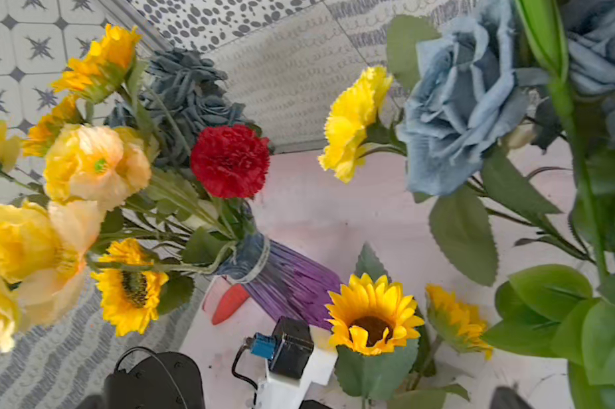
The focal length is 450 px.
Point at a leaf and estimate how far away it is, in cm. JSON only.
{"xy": [458, 214], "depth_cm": 22.3}
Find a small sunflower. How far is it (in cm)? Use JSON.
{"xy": [374, 319], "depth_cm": 33.3}
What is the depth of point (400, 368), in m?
0.35
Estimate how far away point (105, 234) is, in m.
0.44
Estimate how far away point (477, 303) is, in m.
0.52
